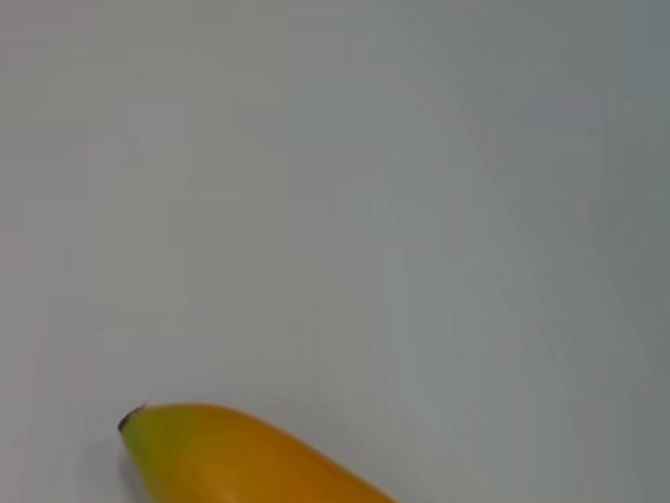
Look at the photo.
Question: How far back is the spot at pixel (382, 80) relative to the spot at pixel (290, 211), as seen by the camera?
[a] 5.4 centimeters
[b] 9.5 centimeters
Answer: [a]

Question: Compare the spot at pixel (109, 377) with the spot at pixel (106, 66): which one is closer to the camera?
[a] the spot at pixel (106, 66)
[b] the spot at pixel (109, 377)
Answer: [b]

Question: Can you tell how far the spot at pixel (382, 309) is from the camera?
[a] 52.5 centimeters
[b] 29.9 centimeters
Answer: [b]

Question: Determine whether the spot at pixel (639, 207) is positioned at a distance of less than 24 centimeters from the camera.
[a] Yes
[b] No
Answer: [b]

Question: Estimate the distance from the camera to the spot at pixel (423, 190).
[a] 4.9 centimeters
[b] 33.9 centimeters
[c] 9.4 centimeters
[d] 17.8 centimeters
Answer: [b]

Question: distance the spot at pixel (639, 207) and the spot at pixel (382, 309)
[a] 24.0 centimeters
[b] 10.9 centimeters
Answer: [b]

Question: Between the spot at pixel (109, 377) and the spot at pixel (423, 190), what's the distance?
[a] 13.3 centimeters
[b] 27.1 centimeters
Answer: [a]

